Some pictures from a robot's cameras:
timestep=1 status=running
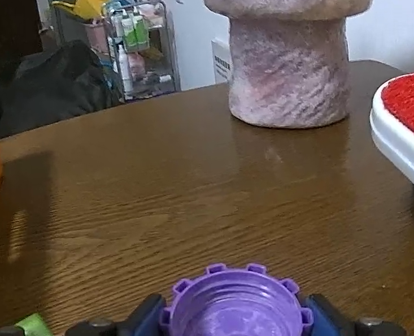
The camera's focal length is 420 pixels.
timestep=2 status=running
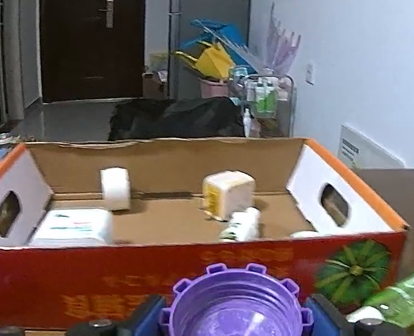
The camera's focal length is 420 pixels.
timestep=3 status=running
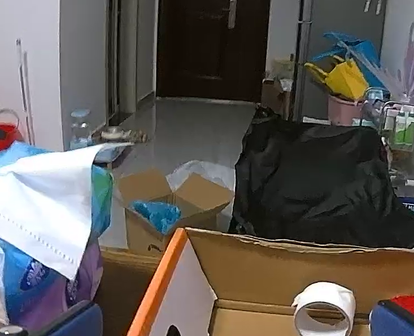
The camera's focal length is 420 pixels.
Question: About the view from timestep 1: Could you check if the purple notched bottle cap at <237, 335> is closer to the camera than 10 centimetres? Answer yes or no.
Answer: no

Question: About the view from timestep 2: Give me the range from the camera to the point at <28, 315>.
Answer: Maybe 25.9 centimetres.

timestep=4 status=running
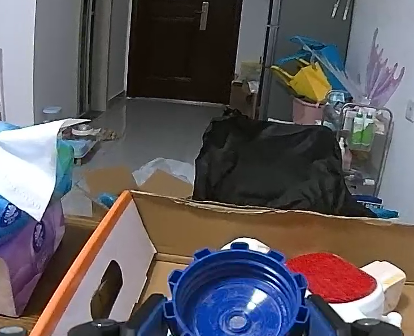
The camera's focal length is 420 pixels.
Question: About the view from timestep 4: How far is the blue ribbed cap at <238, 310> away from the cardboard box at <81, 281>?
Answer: Around 14.7 centimetres.

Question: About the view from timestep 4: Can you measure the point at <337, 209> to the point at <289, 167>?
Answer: ~22.3 centimetres

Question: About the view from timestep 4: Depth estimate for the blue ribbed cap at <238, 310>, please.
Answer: Around 14.9 centimetres.

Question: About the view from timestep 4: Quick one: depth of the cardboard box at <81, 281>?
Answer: Around 26.0 centimetres.

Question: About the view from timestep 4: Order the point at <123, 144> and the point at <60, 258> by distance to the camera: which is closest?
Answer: The point at <60, 258> is closest.

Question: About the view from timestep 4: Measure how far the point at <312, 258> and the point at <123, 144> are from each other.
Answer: roughly 287.2 centimetres

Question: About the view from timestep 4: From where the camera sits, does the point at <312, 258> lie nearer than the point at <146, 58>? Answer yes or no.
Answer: yes

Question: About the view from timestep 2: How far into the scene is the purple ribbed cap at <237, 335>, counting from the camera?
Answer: It's 14.2 centimetres away.

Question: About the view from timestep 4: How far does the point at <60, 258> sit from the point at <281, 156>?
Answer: Roughly 110.8 centimetres in a straight line.

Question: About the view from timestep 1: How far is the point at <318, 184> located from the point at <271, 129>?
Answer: Just about 8.9 centimetres.

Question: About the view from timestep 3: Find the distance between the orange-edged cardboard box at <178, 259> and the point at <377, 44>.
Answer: Roughly 271.3 centimetres in a straight line.

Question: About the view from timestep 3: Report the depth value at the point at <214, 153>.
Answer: 297.8 centimetres or so.

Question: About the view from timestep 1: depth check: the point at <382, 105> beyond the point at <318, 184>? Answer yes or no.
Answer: no

